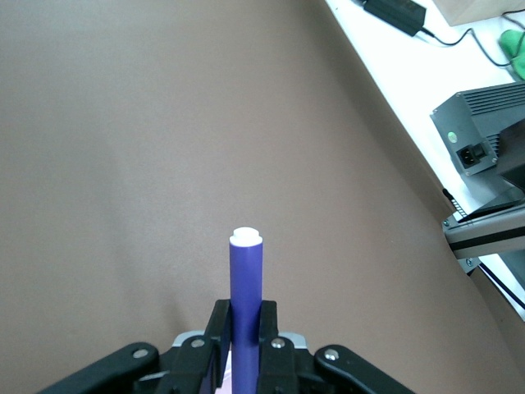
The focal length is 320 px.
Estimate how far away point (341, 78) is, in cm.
46.2
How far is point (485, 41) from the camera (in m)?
0.616
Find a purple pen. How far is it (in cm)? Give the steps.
Location: (244, 241)
Edge pixels: (232, 310), (259, 310)
Size in pixels = 259 - 232 = 27 px
Physical size ≈ 1.3 cm
Depth = focal length * physical size / size in pixels = 320 * 1.3 / 27 = 15.4 cm
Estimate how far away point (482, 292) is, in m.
0.404
